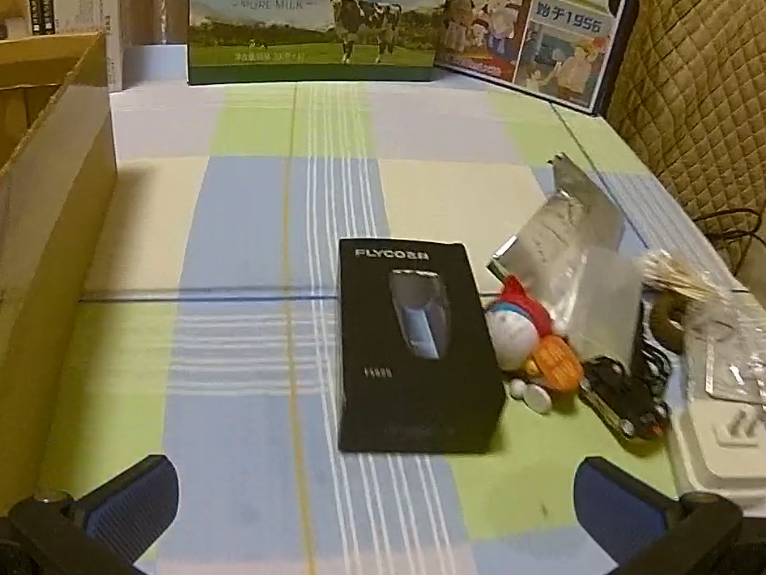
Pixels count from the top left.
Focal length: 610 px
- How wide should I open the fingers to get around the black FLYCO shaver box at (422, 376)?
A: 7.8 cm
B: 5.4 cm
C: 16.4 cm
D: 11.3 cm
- A
